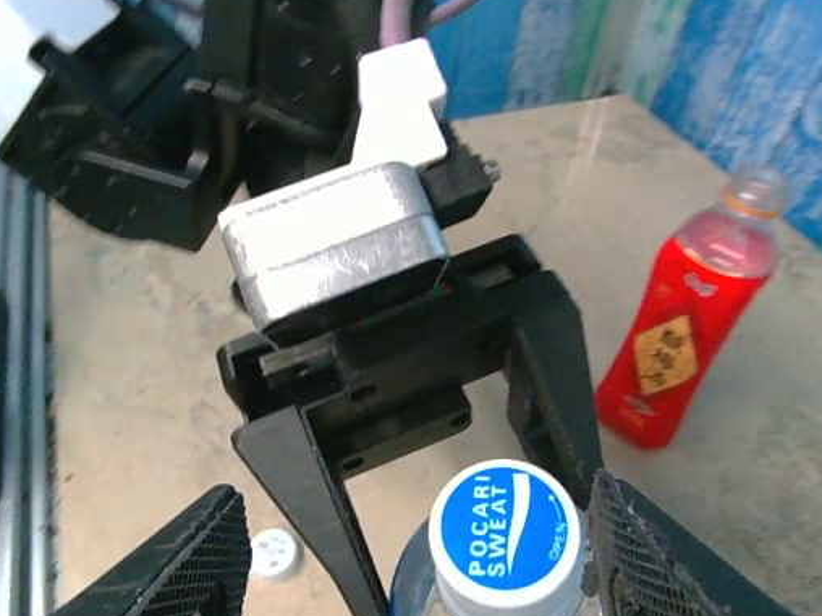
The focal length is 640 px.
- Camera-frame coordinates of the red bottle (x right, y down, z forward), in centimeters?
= (16.7, -1.9, 34.2)
